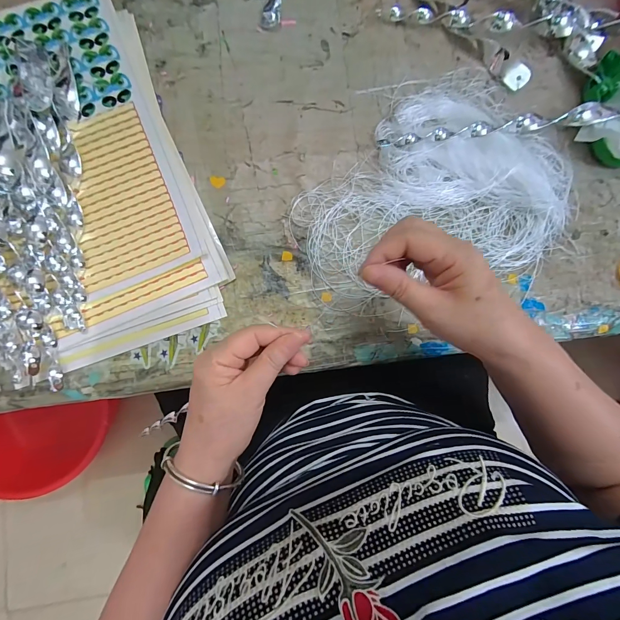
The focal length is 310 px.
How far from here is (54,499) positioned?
91.0cm

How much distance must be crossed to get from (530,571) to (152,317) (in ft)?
1.13

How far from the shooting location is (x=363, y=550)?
0.574 ft

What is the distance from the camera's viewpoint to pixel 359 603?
0.16 meters

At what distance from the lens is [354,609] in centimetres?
15.8

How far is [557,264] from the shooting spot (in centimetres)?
35.8

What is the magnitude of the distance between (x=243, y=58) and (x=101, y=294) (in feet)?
1.02

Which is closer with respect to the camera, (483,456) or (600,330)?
(483,456)

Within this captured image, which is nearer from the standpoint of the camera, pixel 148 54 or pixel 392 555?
pixel 392 555

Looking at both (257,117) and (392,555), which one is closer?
(392,555)

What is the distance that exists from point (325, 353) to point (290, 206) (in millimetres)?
168

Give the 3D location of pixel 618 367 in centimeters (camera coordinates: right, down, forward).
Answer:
(97.7, 18.2, 98.6)

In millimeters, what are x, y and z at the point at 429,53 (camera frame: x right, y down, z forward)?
(143, -308, 374)

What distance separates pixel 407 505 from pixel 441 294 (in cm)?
13.5

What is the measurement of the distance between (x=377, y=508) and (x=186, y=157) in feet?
1.23

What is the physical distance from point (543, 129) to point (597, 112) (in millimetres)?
47

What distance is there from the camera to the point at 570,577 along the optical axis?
150mm

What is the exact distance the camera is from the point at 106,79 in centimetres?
33.6

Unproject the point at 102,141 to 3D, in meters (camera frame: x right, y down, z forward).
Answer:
(-0.220, -0.179, 0.331)

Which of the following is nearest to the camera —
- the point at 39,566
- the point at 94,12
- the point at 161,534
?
the point at 161,534

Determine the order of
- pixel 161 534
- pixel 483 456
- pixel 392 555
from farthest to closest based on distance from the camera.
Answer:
pixel 161 534, pixel 483 456, pixel 392 555

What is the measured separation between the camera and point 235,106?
13.99 inches

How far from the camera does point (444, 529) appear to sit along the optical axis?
17.3cm
